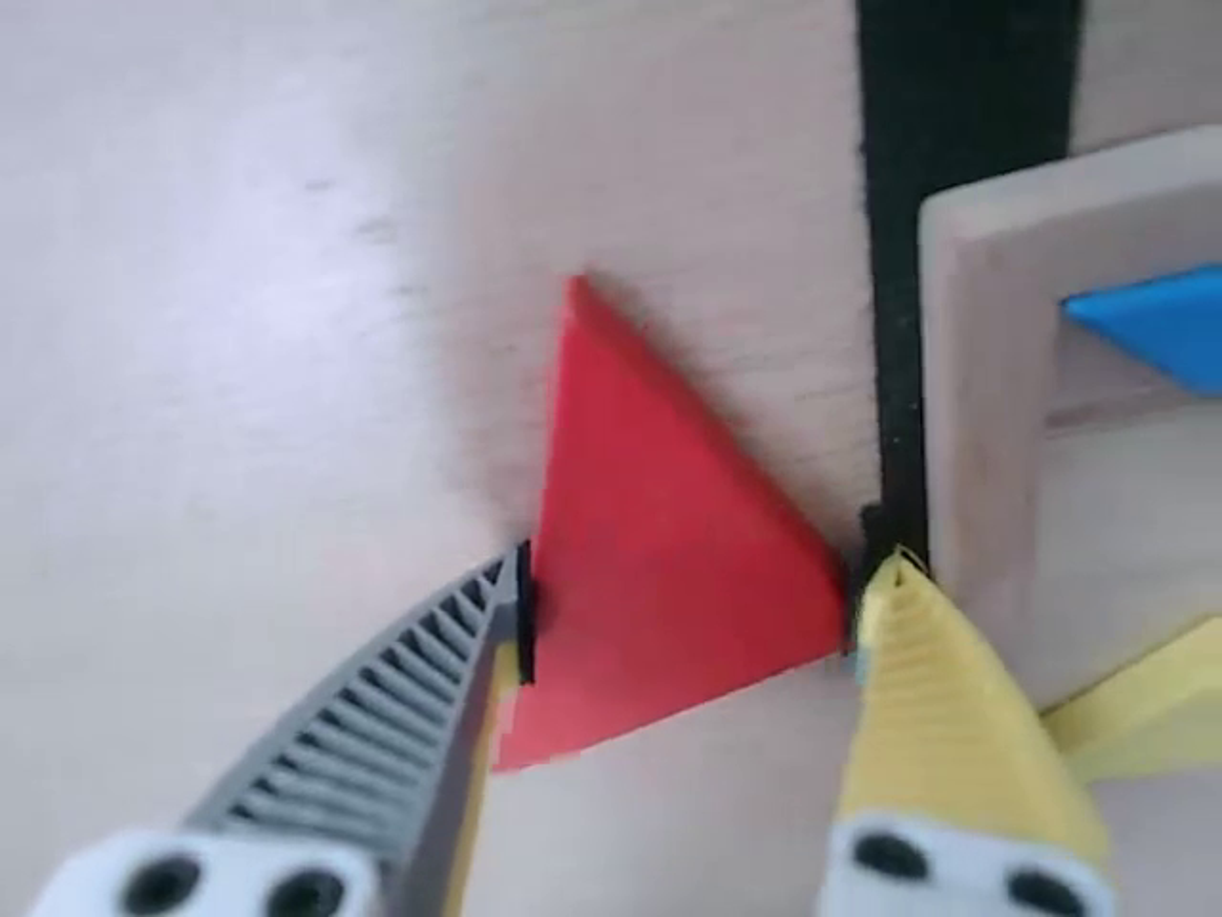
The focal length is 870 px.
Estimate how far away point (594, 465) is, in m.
0.10
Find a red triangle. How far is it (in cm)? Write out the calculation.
Pixel: (650, 537)
Edges: (539, 524), (845, 569)
Size in the image = sqrt((845 - 539)^2 + (569 - 524)^2) = 309 px
Actual size ≈ 4.3 cm
Depth = focal length * actual size / size in the image = 870 * 4.3 / 309 = 12.1 cm
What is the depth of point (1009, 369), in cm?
9.0
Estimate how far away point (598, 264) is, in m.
0.09
